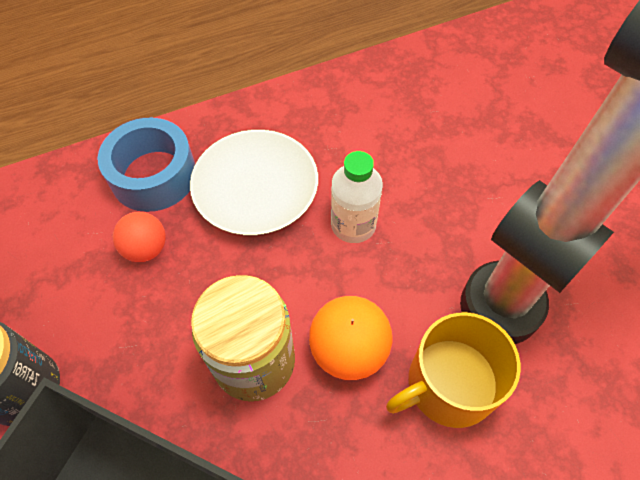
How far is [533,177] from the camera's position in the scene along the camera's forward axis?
0.702 metres

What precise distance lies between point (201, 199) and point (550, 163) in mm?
439

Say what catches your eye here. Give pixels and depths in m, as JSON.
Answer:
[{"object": "bottle", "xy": [355, 198], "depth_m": 0.583}, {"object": "mug", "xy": [460, 371], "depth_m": 0.579}]

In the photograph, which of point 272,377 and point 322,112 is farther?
point 322,112

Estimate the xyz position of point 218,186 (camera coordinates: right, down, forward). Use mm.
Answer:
(-125, -66, 691)

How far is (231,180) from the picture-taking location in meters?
0.699

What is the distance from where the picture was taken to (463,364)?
582 millimetres

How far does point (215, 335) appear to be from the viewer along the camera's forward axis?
470mm

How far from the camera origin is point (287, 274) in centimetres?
63.9

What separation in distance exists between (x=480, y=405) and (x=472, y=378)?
0.091ft

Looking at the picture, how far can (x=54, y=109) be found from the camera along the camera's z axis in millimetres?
1673

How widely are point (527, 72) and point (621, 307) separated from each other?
0.358 metres

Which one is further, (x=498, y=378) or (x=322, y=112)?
(x=322, y=112)

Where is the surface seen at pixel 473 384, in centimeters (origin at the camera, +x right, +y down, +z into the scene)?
(15.7, 14.8, 57.2)

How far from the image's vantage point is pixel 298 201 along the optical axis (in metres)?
0.673

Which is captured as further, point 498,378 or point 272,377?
point 498,378

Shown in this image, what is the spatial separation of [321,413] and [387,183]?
0.959ft

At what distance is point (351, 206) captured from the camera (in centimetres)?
59.0
